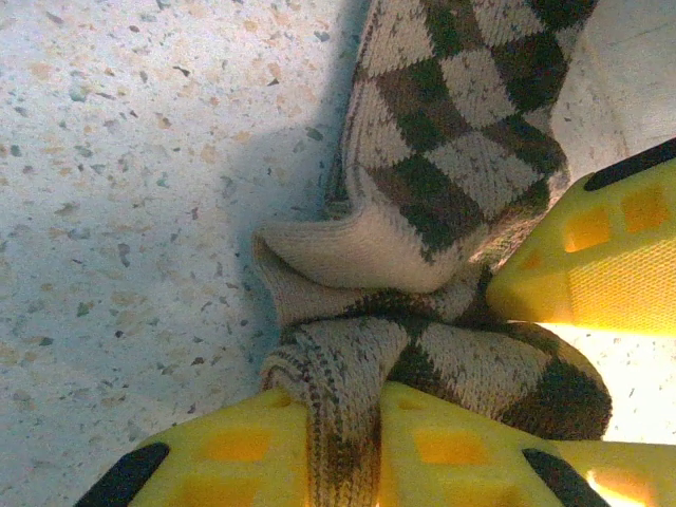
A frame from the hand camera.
Tell me how far it is between the surface at (419,188) and the surface at (175,40). [millimetres] Roughly is fine. Answer in JSON.

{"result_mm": 66}

Give the depth of the surface at (175,40) relative to the camera. [millimetres] Roughly is fine. Answer in JSON.

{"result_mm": 92}

Compare the depth of the surface at (505,37) and the surface at (356,186). Which is farther? Answer in JSON.

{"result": "surface at (505,37)"}

How far back from the lens is the surface at (106,187) (millimetres)? Roughly is fine. Answer in JSON.

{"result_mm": 86}

Distance of the surface at (419,188) from the lens (millimetres)? Roughly is fine. Answer in JSON.

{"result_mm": 103}

distance the surface at (551,284) and the surface at (505,37)
[millimetres] Roughly is fine. Answer in JSON.

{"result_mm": 81}

